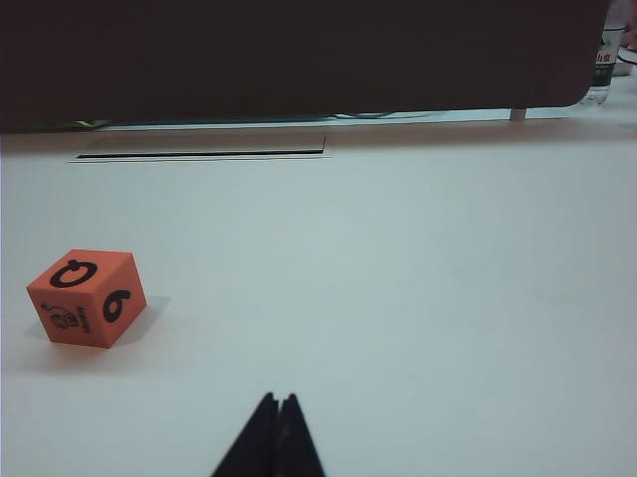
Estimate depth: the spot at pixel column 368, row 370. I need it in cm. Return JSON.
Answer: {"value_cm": 29.7}
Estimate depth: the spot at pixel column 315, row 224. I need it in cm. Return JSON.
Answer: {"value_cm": 47.2}
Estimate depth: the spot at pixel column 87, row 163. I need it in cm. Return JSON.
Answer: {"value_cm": 65.7}
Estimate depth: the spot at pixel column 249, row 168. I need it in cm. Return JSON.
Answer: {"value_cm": 61.3}
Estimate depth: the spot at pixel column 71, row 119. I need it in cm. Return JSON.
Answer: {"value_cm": 78.4}
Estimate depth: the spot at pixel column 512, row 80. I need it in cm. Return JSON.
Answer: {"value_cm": 70.0}
